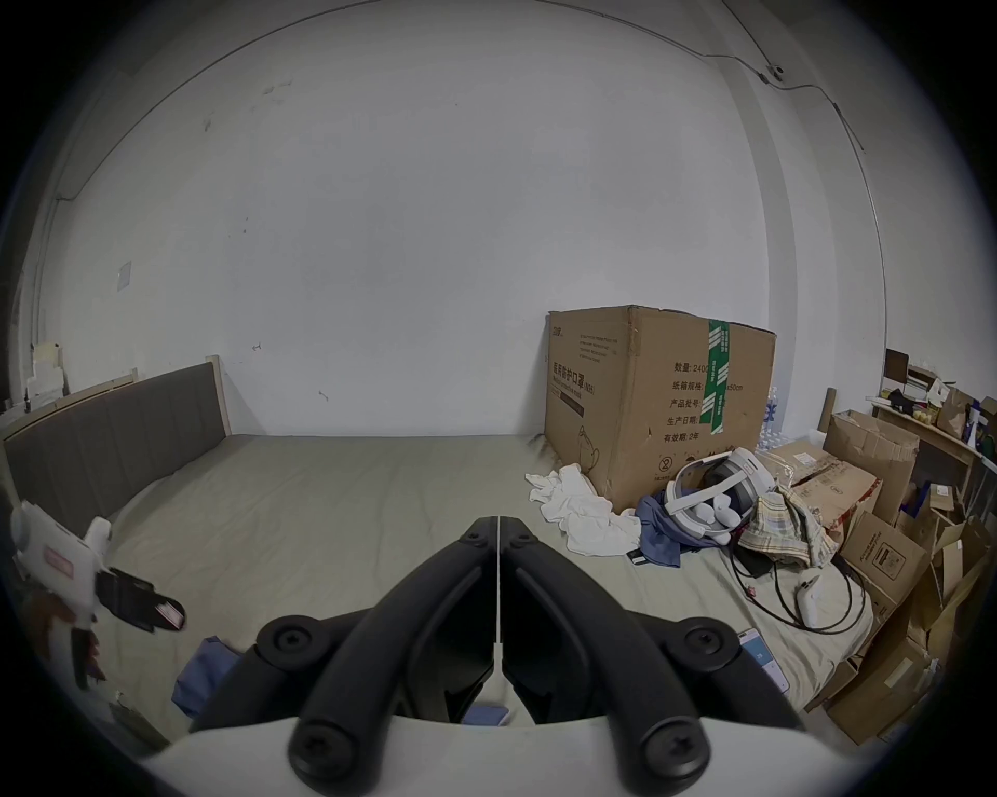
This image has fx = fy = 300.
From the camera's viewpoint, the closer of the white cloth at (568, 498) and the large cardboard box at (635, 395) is the large cardboard box.
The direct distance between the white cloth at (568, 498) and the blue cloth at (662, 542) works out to 24.5cm.
